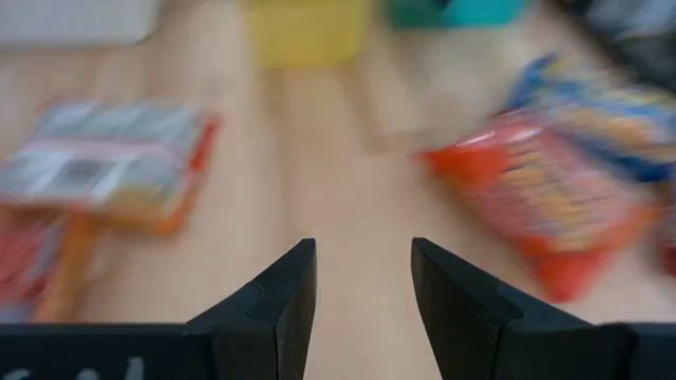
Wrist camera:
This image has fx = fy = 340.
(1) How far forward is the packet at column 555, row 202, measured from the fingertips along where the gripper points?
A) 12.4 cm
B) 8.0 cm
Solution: A
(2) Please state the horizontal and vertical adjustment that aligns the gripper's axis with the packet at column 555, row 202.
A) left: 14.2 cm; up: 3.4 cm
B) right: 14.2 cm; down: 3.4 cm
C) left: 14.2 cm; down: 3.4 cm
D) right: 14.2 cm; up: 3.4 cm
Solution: B
